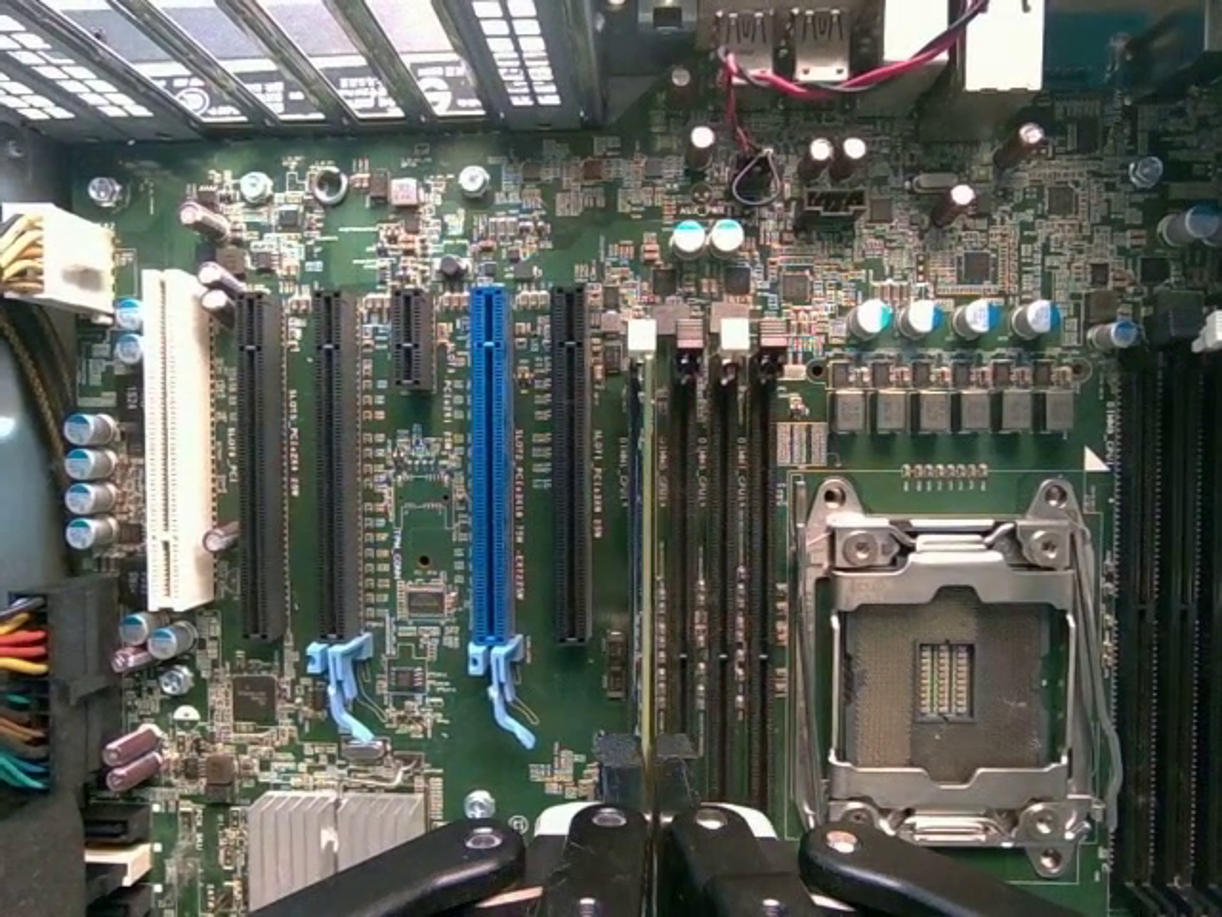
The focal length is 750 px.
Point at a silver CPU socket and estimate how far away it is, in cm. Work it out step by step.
Position in the image: (946, 681)
Opposite edges: (955, 844), (958, 517)
Apparent size = √((958 - 955)² + (844 - 517)²) = 327 px
Physical size ≈ 8.4 cm
Depth = focal length · physical size / apparent size = 750 · 8.4 / 327 = 19.3 cm
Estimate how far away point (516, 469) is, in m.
0.198
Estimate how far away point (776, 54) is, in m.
0.182
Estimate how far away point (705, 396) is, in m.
0.194
